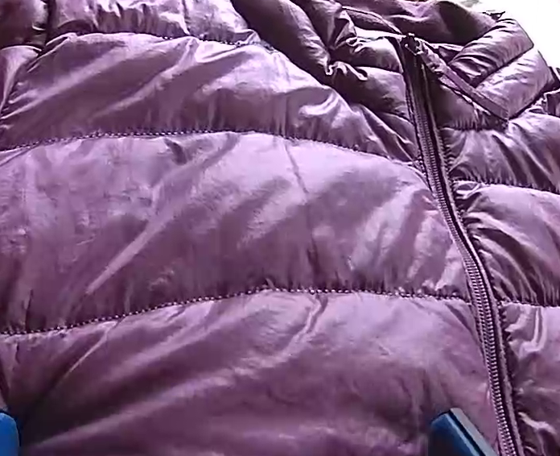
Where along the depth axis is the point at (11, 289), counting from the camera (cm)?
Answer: Around 11.2 centimeters.
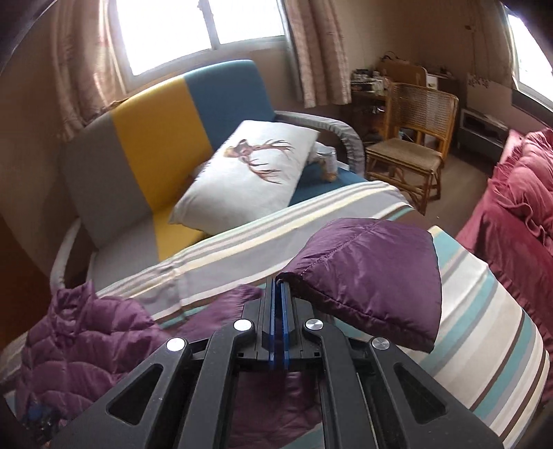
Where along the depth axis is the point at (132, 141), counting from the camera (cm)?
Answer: Around 71.4 centimeters.
